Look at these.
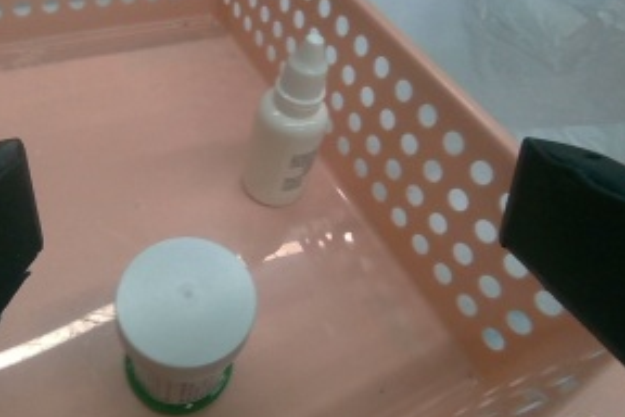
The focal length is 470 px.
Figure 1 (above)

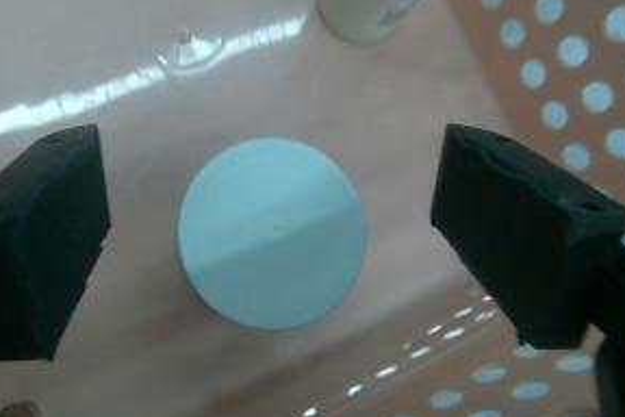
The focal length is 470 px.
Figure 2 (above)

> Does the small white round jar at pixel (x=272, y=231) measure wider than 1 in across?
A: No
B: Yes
B
